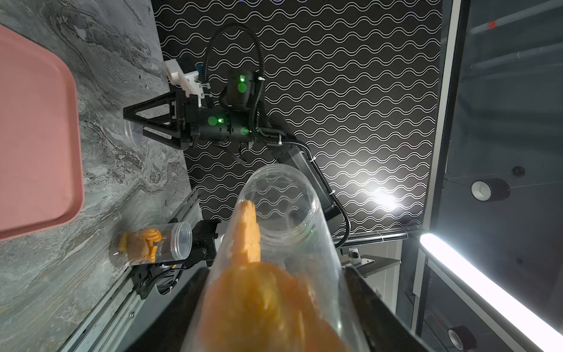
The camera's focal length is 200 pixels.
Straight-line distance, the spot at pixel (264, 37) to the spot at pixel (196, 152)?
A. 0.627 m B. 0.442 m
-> B
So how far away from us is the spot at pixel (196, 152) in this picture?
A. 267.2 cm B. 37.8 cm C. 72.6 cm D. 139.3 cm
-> C
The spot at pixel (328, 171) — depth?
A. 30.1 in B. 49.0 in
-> A
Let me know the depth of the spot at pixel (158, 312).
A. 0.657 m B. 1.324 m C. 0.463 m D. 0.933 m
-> C
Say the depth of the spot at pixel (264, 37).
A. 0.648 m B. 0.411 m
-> A
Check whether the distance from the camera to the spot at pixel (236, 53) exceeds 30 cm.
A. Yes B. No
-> A
